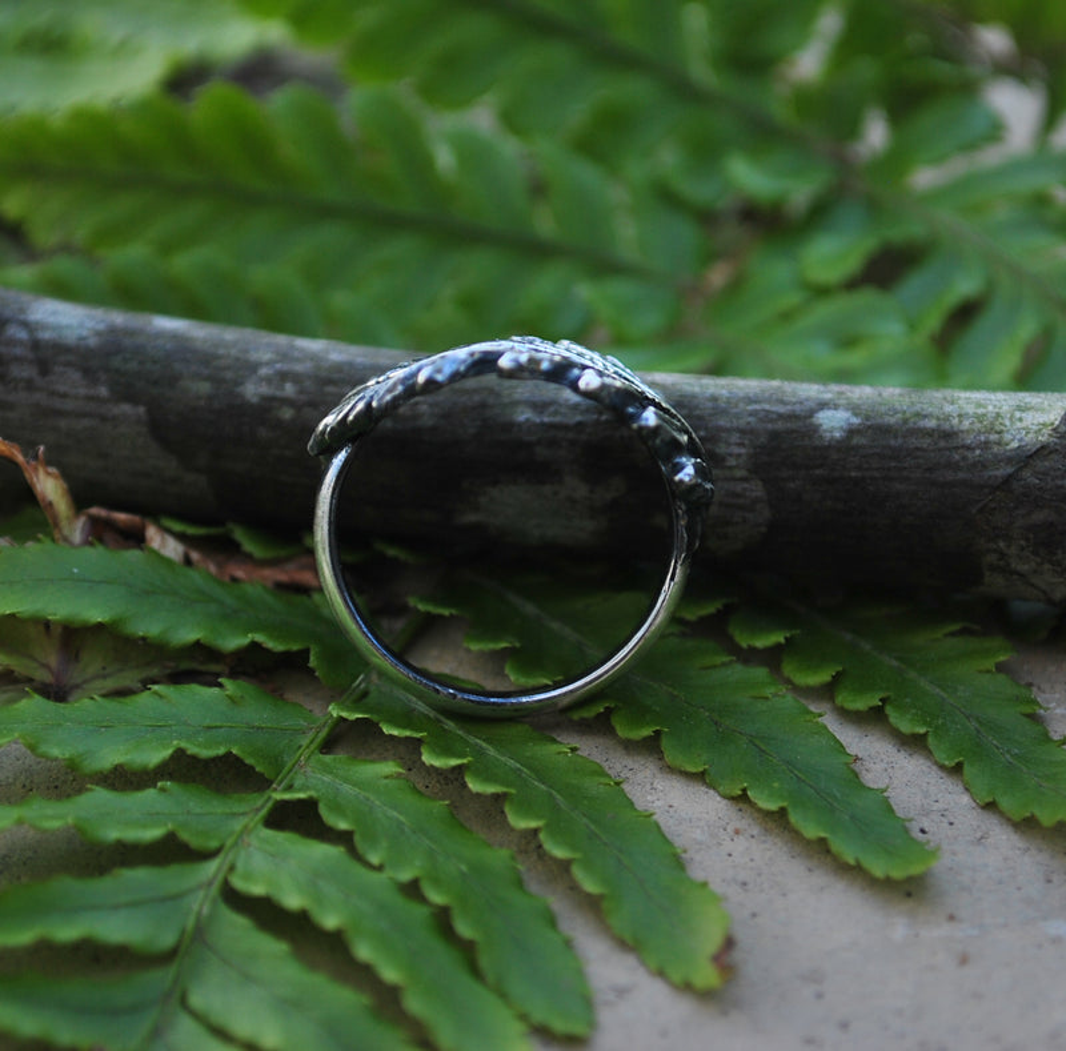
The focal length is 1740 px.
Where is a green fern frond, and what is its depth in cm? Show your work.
Pixel: (698, 714)
Endpoints: (463, 582), (934, 858)
Apparent span = √((934 − 463)² + (858 − 582)²) = 546 px
Physical span ≈ 2.8 cm
Distance from the camera = focal length × physical span ÷ apparent span = 1740 × 2.8 ÷ 546 = 8.9 cm
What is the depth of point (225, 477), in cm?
10.0
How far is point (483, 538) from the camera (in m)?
0.100
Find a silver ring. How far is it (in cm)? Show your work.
Pixel: (544, 368)
Endpoints: (316, 556), (696, 440)
Apparent span = √((696 − 316)² + (556 − 440)²) = 397 px
Physical span ≈ 2.1 cm
Distance from the camera = focal length × physical span ÷ apparent span = 1740 × 2.1 ÷ 397 = 9.2 cm
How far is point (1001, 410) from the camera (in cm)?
9.3
